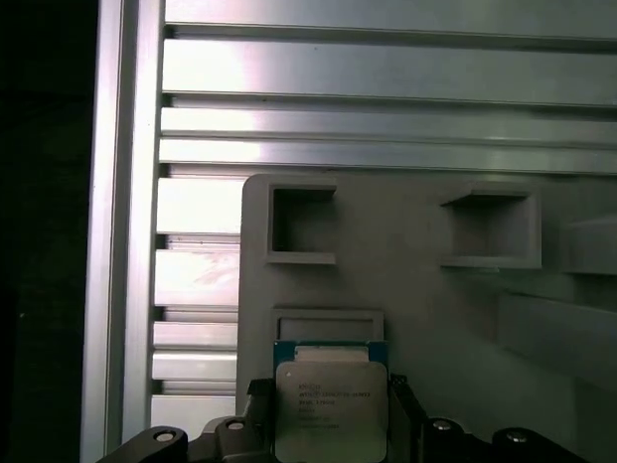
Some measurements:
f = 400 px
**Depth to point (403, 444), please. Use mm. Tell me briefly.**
The camera sees point (403, 444) at a depth of 122mm.

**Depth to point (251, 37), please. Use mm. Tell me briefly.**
The camera sees point (251, 37) at a depth of 229mm.

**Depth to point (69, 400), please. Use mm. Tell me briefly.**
The camera sees point (69, 400) at a depth of 1004mm.

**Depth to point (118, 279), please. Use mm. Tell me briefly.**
The camera sees point (118, 279) at a depth of 216mm.

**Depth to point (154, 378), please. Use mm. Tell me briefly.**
The camera sees point (154, 378) at a depth of 214mm.

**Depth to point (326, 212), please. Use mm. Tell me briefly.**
The camera sees point (326, 212) at a depth of 216mm.

